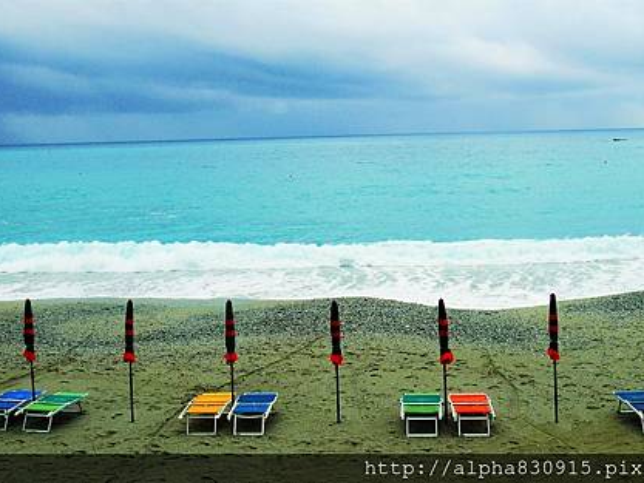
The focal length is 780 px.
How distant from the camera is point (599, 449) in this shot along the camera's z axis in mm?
9286

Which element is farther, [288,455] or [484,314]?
[484,314]

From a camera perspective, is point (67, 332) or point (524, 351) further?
point (67, 332)

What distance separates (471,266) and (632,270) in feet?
17.9

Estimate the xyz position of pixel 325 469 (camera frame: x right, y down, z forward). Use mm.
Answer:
(37, 2634, 8968)

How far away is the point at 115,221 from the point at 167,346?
36229mm

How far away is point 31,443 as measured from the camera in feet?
33.4

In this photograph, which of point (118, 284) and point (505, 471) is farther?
point (118, 284)

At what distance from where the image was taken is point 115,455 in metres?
9.63

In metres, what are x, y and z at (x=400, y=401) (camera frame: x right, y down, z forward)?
(1.10, 2.25, 10.86)

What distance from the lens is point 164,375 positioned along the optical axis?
44.0 feet

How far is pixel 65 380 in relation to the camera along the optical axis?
43.9 feet

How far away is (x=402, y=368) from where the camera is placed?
1346cm

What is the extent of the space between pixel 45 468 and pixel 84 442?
94 cm

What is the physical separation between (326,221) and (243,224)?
16.7 feet

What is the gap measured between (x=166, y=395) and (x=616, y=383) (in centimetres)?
706

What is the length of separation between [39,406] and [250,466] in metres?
3.42

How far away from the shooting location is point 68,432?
1058cm

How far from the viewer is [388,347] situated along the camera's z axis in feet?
48.6

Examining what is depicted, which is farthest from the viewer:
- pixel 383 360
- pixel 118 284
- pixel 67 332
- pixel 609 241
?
pixel 609 241

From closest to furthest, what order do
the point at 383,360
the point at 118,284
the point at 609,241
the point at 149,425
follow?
1. the point at 149,425
2. the point at 383,360
3. the point at 118,284
4. the point at 609,241

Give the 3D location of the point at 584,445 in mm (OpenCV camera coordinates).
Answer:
(3243, 2519, 9479)

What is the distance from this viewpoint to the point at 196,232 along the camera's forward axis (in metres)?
44.7
